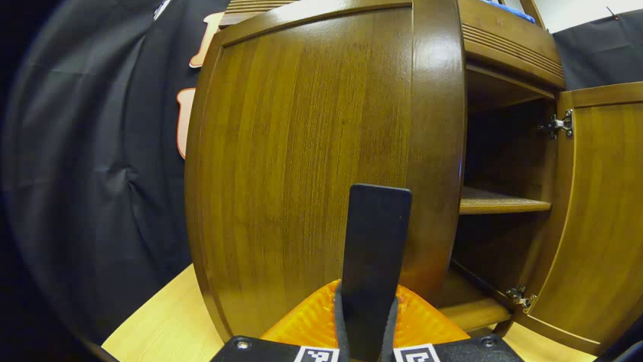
### Where along the depth axis is the spot at pixel (214,3), counting from the camera?
approximately 0.771 m

### How far back from the lens is the spot at pixel (172,250)?
approximately 0.964 m

### Quick check: how far is the spot at pixel (172,250) from the spot at pixel (184,91)?
approximately 0.797 m

### distance from camera to the spot at pixel (164,220)?
approximately 0.937 m

### Estimate how far the spot at pixel (176,235) lies from the spot at pixel (183,91) in the physical scene.
approximately 0.697 m

### What's the range from the camera to the spot at pixel (158,141)?
approximately 0.877 m

